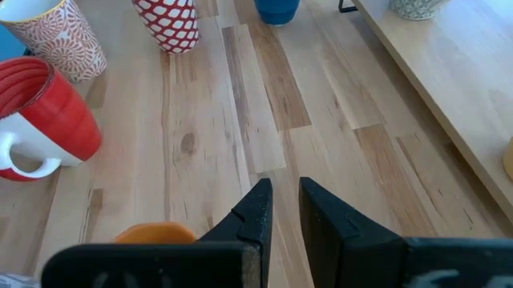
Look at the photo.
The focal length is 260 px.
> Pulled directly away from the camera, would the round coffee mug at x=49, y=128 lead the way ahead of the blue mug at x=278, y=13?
No.
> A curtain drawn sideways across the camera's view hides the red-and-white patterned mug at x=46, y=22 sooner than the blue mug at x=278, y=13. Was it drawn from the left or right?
Left.
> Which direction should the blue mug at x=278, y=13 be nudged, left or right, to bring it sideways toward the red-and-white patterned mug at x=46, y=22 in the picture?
Left.
